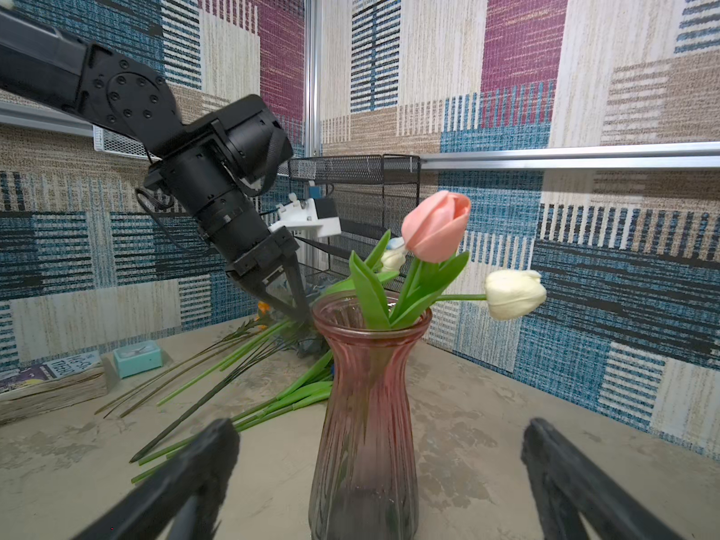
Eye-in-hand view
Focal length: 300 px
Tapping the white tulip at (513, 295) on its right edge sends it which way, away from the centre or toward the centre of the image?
toward the centre
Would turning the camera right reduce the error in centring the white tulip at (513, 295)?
yes
